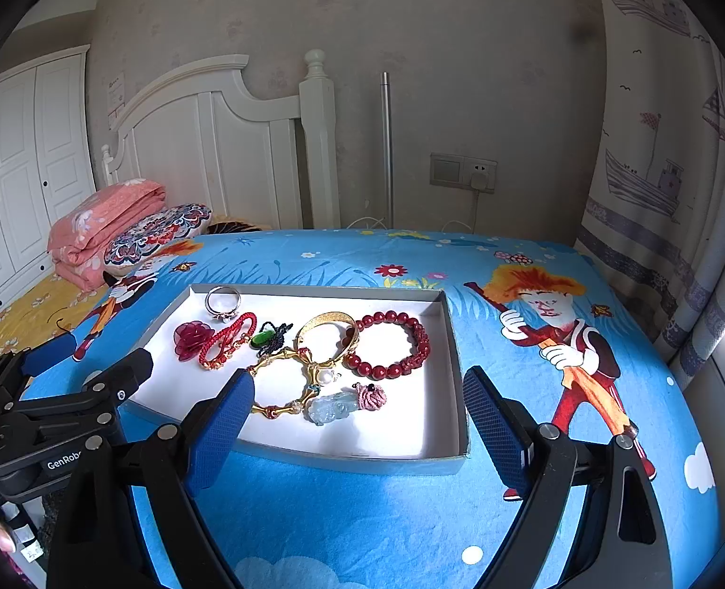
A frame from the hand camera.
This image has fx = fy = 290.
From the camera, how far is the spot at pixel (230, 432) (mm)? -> Approximately 85 millimeters.
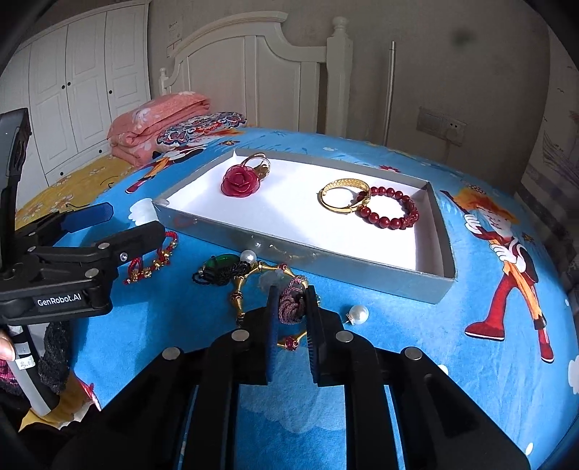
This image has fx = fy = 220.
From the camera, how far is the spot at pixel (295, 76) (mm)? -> Approximately 719 millimeters.
